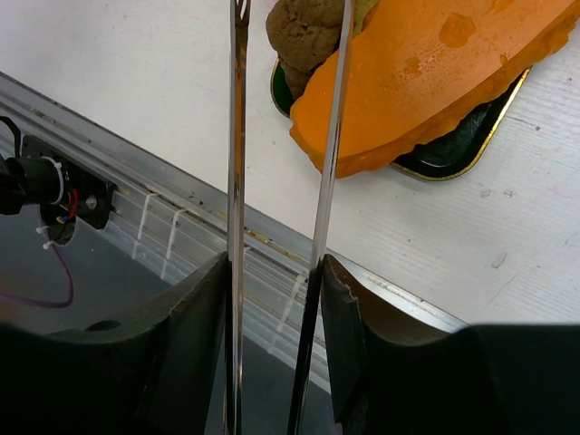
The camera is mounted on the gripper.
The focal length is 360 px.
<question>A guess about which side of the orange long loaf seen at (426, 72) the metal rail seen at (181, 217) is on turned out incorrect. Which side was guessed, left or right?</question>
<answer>right</answer>
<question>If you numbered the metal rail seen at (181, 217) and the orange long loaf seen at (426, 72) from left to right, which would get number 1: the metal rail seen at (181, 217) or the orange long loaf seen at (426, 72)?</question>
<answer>the metal rail</answer>
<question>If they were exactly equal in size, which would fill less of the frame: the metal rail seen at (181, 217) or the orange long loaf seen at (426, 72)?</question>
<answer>the metal rail</answer>
